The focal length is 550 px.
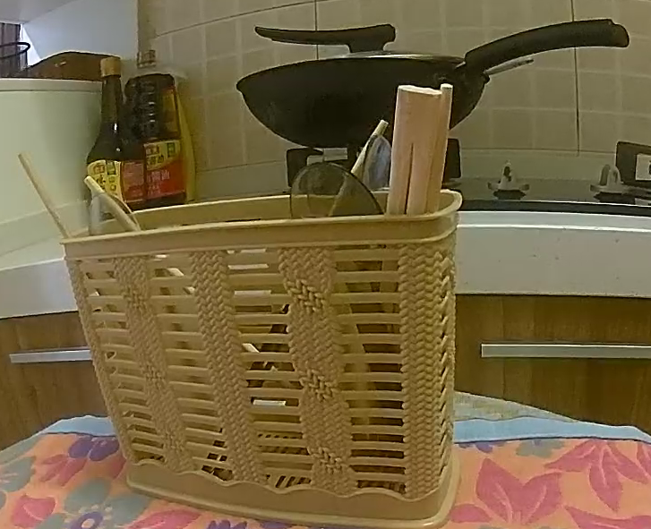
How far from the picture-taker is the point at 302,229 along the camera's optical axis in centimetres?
20.6

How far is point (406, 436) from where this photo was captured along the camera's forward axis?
0.220 m

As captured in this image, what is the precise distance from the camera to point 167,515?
257 millimetres

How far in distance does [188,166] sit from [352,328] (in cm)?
84.9

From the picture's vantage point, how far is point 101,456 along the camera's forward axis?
0.321m

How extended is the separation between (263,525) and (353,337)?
0.355 ft

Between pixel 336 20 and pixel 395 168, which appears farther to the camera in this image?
pixel 336 20

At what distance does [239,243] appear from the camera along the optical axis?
215 mm

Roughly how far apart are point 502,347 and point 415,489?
193 millimetres

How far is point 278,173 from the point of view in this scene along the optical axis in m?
1.028

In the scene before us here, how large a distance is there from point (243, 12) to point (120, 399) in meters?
0.907

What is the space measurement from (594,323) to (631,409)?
85mm

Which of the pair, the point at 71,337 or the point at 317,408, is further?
the point at 71,337

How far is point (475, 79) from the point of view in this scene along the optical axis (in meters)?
0.592

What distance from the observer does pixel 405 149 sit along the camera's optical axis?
18.0cm

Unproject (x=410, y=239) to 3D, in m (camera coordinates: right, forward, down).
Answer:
(0.030, 0.197, -0.009)

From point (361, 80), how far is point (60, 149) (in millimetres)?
527

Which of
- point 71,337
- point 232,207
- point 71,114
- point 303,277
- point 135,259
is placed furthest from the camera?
point 71,114

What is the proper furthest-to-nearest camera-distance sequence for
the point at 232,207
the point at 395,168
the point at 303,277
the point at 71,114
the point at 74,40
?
the point at 74,40 > the point at 71,114 > the point at 232,207 > the point at 303,277 > the point at 395,168

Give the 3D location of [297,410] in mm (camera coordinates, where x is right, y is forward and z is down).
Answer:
(-12, 229, 62)

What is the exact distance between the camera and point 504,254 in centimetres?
37.2

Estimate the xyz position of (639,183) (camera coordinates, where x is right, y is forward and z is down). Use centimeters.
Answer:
(38.4, 60.8, -12.0)

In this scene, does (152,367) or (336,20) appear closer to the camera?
(152,367)
